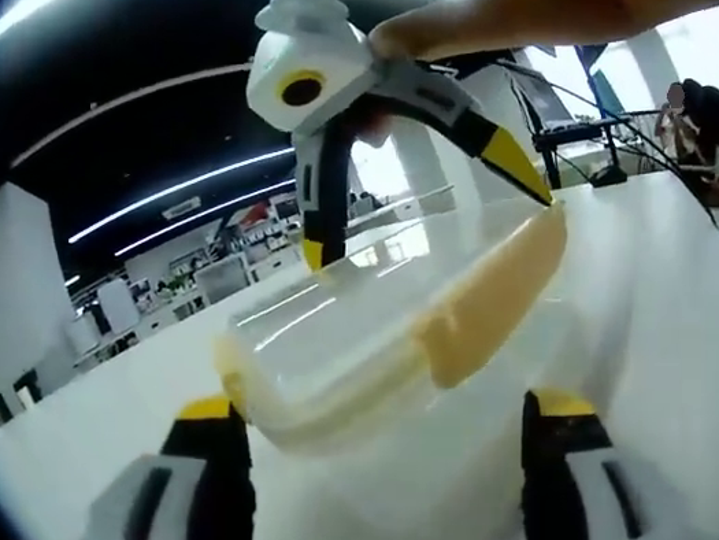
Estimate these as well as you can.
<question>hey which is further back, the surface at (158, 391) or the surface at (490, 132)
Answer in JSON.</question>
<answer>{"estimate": "surface at (158, 391)"}</answer>
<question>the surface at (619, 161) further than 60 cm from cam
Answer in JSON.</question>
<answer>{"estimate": true}</answer>
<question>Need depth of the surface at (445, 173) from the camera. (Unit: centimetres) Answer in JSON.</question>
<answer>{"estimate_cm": 405.4}</answer>
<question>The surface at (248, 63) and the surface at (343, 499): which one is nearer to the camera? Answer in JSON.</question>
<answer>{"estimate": "surface at (343, 499)"}</answer>
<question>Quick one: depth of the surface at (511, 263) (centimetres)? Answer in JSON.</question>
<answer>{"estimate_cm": 9.0}</answer>
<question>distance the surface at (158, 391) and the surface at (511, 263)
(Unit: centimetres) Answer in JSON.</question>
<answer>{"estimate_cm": 45.8}</answer>
